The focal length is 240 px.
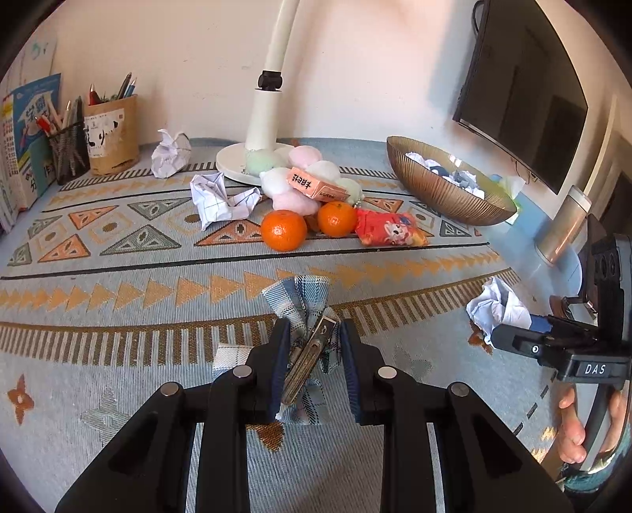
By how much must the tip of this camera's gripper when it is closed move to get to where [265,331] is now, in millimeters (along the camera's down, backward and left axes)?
(10, -24, 32)

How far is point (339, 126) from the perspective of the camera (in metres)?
0.423

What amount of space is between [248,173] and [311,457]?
0.288m

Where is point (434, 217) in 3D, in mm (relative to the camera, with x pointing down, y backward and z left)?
(-72, -342, -189)

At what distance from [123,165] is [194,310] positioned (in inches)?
11.91

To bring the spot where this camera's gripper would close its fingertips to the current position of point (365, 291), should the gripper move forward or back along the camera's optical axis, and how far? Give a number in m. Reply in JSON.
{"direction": "forward", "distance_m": 0.069}

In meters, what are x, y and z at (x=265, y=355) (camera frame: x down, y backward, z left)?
(0.034, -0.086, 0.018)

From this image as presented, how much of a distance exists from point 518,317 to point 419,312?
9.3 centimetres

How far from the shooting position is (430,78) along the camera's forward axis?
1.205 feet

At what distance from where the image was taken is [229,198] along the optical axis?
262 mm

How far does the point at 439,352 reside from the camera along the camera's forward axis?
0.166 meters

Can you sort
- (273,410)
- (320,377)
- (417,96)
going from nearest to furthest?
(273,410), (320,377), (417,96)

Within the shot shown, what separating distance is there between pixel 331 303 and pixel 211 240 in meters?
0.120

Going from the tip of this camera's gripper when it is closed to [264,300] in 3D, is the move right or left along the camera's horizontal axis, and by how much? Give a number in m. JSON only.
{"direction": "left", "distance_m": 0.035}

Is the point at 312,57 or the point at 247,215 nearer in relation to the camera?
the point at 247,215

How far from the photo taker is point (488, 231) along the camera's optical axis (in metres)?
0.365

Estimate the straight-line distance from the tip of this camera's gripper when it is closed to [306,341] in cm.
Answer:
1.1

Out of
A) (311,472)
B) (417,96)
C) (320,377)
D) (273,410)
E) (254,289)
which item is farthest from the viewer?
(417,96)

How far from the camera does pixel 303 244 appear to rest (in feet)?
0.744

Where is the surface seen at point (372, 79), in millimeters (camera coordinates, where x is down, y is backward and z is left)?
(-355, -359, -114)

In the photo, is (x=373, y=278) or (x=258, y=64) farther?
(x=258, y=64)

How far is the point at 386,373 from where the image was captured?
72mm

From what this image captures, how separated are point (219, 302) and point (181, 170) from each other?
243 millimetres

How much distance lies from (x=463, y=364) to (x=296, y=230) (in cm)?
18.1

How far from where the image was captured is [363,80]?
0.359 meters

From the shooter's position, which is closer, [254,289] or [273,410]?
[273,410]

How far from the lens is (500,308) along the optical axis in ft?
0.513
